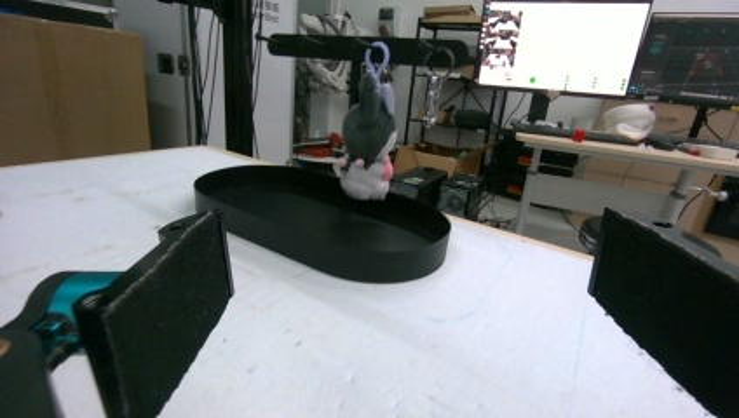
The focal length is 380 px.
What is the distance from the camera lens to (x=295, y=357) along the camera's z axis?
8.72 inches

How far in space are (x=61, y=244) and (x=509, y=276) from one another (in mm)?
390

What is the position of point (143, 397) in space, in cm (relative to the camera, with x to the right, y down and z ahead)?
(-3.6, 3.0, 6.0)

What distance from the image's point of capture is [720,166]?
1.20 metres

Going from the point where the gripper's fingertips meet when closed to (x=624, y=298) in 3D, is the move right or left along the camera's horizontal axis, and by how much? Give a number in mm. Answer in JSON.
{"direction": "right", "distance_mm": 47}

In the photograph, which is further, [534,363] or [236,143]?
[236,143]

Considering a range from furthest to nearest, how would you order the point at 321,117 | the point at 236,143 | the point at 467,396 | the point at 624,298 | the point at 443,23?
the point at 321,117 → the point at 443,23 → the point at 236,143 → the point at 467,396 → the point at 624,298

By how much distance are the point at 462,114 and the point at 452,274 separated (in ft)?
9.93

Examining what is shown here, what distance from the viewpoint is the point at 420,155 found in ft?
8.98

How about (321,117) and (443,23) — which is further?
(321,117)

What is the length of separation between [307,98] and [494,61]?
6.049 feet

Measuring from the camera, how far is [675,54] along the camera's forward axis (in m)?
1.45

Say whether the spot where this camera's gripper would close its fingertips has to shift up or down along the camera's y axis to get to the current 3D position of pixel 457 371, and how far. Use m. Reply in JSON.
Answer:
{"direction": "down", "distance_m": 0.090}

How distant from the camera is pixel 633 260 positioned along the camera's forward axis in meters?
0.08

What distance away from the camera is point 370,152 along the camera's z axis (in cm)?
38.0

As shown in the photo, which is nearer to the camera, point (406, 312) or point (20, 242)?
point (406, 312)

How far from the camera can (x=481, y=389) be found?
21.1 cm

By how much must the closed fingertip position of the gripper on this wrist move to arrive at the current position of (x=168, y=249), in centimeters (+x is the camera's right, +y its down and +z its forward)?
(-4.6, 0.1, -4.2)

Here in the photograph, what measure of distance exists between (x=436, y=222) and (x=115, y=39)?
1.91 m

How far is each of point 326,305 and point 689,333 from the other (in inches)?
9.06

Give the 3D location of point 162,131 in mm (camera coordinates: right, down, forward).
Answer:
(-1143, -426, 2089)

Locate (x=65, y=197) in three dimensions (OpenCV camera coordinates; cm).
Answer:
(-34.1, -1.2, 42.2)

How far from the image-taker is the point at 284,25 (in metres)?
2.32

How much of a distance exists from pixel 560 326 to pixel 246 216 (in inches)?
10.82

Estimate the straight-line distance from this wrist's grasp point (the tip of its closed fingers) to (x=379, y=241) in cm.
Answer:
27.2

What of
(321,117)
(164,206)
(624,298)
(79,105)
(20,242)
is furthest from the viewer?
(321,117)

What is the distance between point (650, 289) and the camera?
0.247 ft
